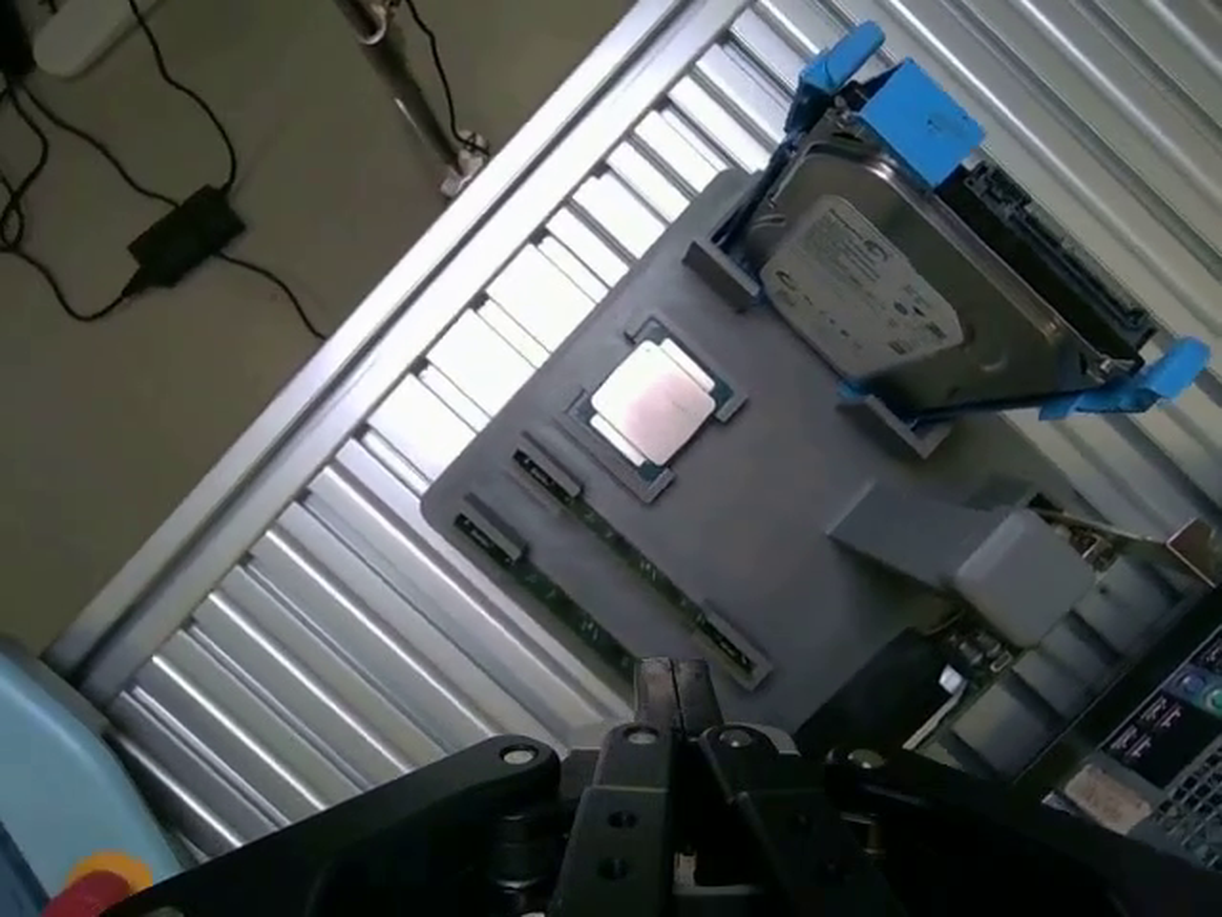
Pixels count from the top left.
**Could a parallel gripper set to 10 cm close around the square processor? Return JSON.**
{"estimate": true}

